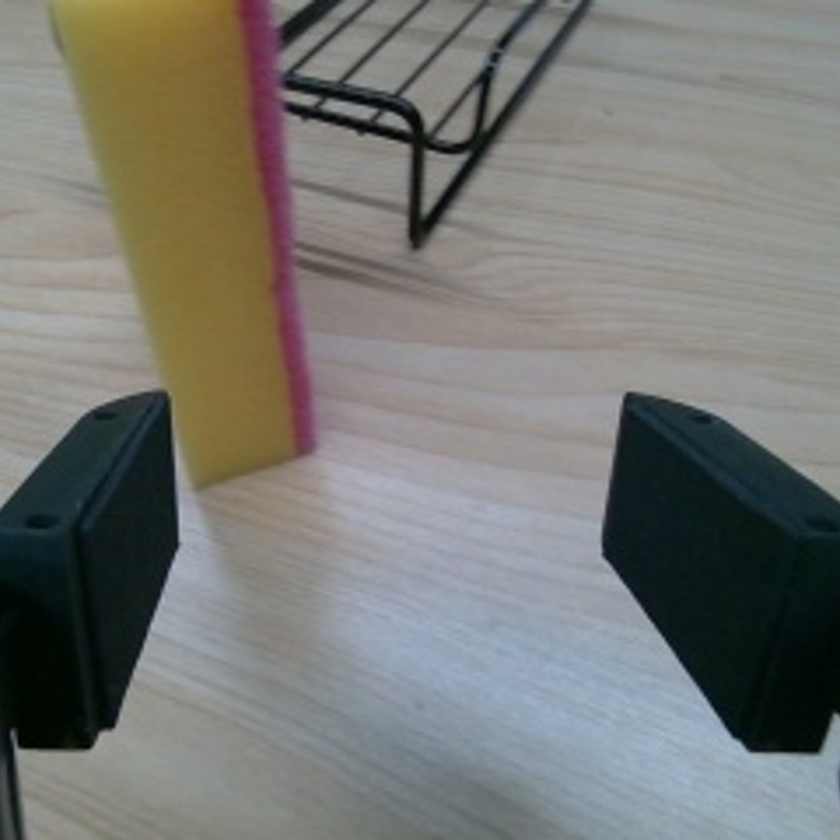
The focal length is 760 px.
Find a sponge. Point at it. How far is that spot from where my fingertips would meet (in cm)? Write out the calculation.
Where the fingertips would meet: pixel (391, 464), depth ≈ 11.2 cm
Sponge: pixel (169, 61), depth ≈ 10.5 cm
Ahead = object depth − fingertip depth = 10.5 − 11.2 = -0.7 cm
Right of the fingertips ≈ -3.1 cm
Down from the fingertips ≈ -5.6 cm
Total distance = √(ahead² + right² + down²) = √((-0.7)² + (-3.1)² + (-5.6)²) = 6.4 cm
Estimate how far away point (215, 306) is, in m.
0.138
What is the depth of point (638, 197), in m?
0.237
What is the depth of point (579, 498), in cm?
16.8
